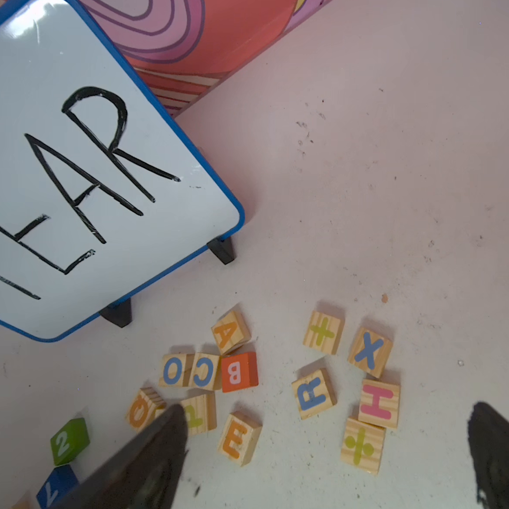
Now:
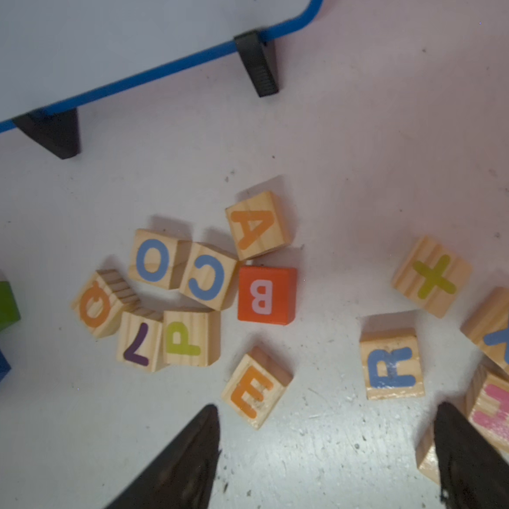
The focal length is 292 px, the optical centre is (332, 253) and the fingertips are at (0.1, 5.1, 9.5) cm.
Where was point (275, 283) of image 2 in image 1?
[240, 362]
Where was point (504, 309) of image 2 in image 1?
[361, 337]
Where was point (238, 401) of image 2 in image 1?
[227, 448]
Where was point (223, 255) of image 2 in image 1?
[211, 355]
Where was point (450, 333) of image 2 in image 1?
[345, 365]
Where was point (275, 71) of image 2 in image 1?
[231, 251]
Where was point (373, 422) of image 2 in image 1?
[315, 441]
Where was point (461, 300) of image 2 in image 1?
[344, 342]
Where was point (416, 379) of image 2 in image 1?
[326, 396]
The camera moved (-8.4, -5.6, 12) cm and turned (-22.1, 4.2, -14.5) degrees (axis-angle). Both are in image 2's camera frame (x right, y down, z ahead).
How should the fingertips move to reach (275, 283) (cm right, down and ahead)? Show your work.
Same point in image 1: (240, 362)
Lens distortion: small
Corrected for the turn = (240, 362) rotated by (22.1, -4.2, 14.5) degrees = (211, 219)
Disparity in x = 211 − 275 = -64 px
Pixels from centre = 211 − 332 = -121 px
Depth = (focal length × move right − pixels from centre × move ahead) / disparity = (292 × (-8.4) − (-121) × 12) / (-64) = (-2452.8 − (-1452)) / (-64) = -1000.8 / (-64) = 15.6 cm
Right of the camera = (x − centre x) × depth / focal length = (275 − 332) × 15.6 / 292 = -3.0 cm
Down from the camera = (y − centre y) × depth / focal length = (283 − 253) × 15.6 / 292 = 1.6 cm
From the fingertips = (right, down, depth) − fingertips = (-3.0, 1.6, 15.6) − (0.1, 5.1, 9.5) = (-3.1, -3.5, 6.1) cm
Between the fingers? no
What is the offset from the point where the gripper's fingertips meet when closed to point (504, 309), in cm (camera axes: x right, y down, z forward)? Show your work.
Same point in image 1: (361, 337)
Lens distortion: small
Corrected for the turn = (361, 337) rotated by (22.1, -4.2, 14.5) degrees = (332, 225)
Disparity in x = 332 − 504 = -172 px
Pixels from centre = 332 − 332 = 0 px
Depth = (focal length × move right − pixels from centre × move ahead) / disparity = (292 × (-8.4) − 0 × 12) / (-172) = (-2452.8 − 0) / (-172) = -2452.8 / (-172) = 14.3 cm
Right of the camera ≈ 8.5 cm
Down from the camera ≈ 2.5 cm
From the fingertips = (right, down, depth) − fingertips = (8.5, 2.5, 14.3) − (0.1, 5.1, 9.5) = (8.4, -2.6, 4.8) cm
Between the fingers? no
